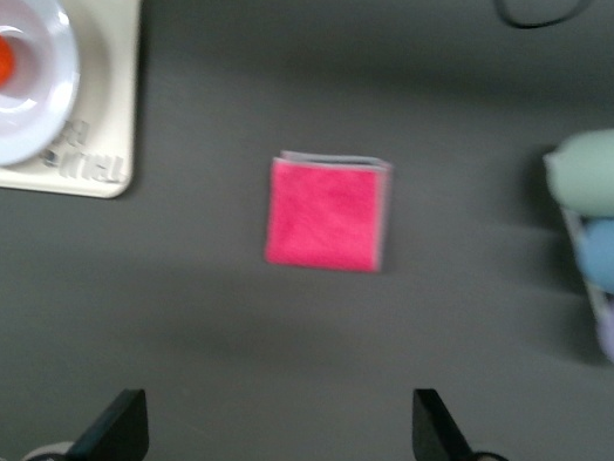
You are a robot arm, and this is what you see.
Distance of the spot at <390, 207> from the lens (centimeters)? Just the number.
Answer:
49.0
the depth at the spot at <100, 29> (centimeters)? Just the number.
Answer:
51.5
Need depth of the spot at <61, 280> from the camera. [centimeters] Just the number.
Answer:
55.2
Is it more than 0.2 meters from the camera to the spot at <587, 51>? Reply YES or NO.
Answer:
YES
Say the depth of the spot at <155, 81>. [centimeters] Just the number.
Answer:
51.3
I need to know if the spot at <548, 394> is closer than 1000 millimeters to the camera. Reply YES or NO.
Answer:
YES
